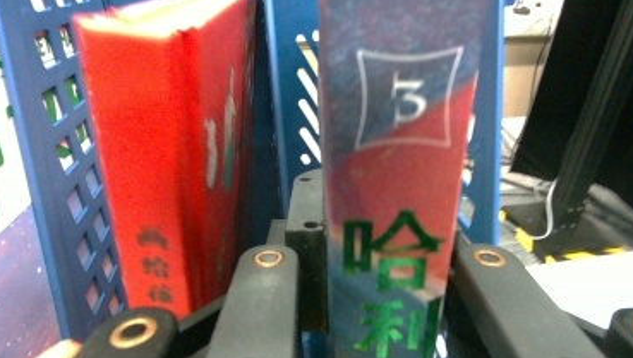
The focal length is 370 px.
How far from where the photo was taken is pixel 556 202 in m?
1.360

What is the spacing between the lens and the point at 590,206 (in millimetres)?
1401

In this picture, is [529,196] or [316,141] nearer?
[316,141]

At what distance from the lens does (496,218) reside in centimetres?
14.8

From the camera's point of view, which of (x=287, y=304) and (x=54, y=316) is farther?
(x=54, y=316)

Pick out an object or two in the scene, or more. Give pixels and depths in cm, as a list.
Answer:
- red book (170,148): 5.1 cm

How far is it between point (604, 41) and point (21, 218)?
1.482 meters

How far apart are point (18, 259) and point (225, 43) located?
0.315ft

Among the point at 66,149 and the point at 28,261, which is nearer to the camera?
the point at 28,261

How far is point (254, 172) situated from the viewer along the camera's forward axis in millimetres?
251

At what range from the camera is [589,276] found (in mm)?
354

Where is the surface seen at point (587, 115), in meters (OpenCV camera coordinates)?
(0.902, -0.211, 1.198)

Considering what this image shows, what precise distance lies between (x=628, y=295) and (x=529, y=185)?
1361 millimetres

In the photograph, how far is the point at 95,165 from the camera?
16.7 centimetres

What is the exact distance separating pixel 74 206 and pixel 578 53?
56.98 inches

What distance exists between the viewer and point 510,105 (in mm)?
1524

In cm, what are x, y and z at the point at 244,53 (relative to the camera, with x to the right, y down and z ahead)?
(-2.4, -4.3, 12.6)

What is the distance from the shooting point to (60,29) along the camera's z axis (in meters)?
0.146
